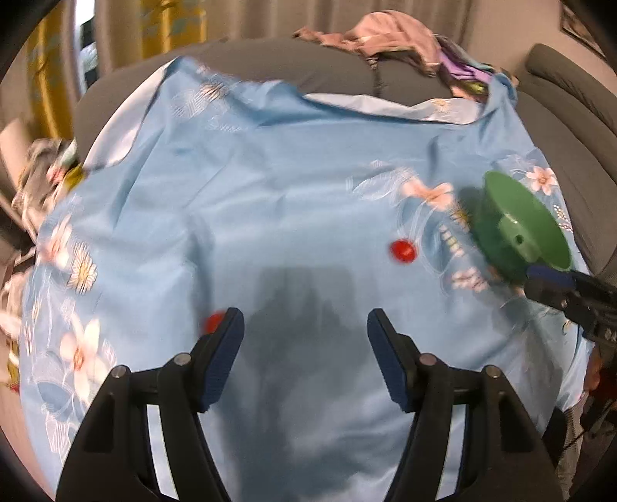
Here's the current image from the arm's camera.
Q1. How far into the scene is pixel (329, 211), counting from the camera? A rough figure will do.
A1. Roughly 28 cm from the viewpoint.

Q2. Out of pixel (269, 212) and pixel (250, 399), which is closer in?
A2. Pixel (250, 399) is closer.

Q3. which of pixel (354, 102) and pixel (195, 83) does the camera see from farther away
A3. pixel (354, 102)

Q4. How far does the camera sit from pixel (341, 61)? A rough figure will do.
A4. Depth: 42 cm.

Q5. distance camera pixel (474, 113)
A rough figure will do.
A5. Depth: 46 cm.

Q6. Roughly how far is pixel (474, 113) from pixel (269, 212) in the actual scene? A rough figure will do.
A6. About 66 cm, straight-line.

